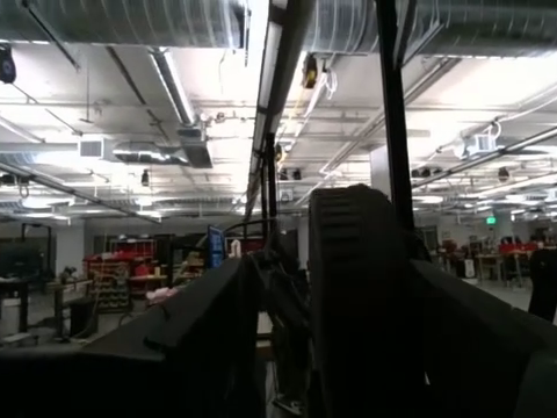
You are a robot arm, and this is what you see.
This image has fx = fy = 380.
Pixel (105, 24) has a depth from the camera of 2.3 metres.
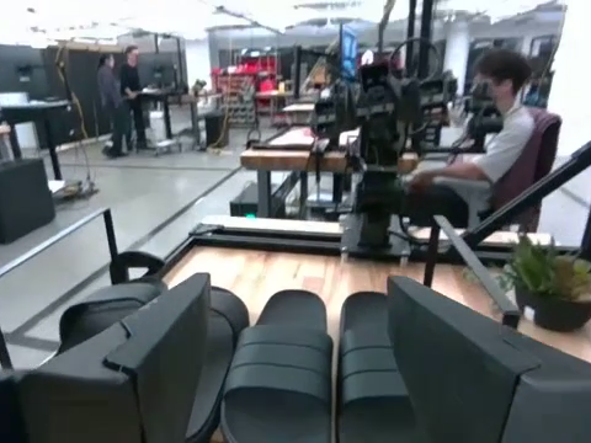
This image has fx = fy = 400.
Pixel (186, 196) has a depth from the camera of 4.1 metres.
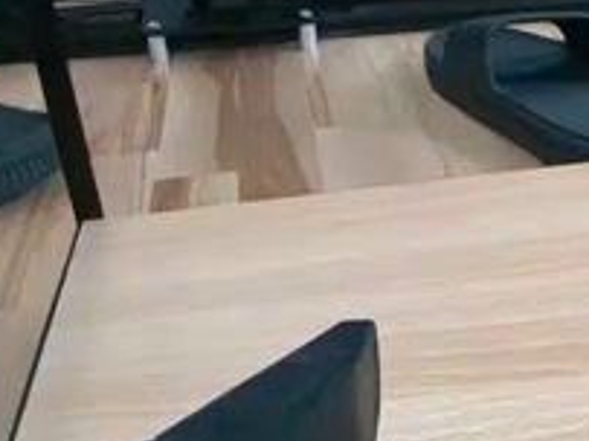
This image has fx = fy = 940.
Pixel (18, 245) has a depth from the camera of 0.5 metres.
